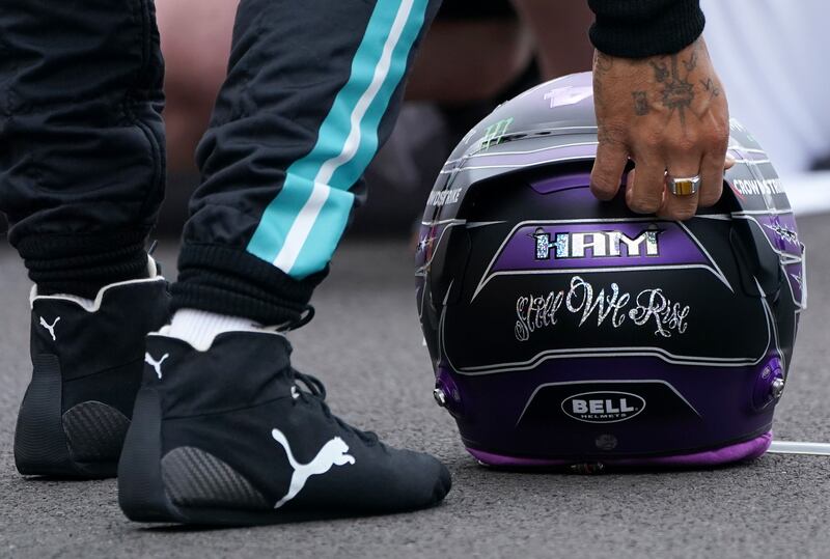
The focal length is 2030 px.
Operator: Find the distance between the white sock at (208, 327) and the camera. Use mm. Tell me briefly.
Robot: The depth of the white sock at (208, 327) is 1397 millimeters.
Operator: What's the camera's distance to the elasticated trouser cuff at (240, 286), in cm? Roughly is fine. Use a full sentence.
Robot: The depth of the elasticated trouser cuff at (240, 286) is 138 centimeters.
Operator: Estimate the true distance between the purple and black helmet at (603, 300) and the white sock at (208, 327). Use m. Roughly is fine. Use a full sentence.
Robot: The segment joining the purple and black helmet at (603, 300) and the white sock at (208, 327) has a length of 0.34 meters.
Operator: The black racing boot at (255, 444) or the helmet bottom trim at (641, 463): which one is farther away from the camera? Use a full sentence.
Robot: For the black racing boot at (255, 444) versus the helmet bottom trim at (641, 463), the deeper object is the helmet bottom trim.
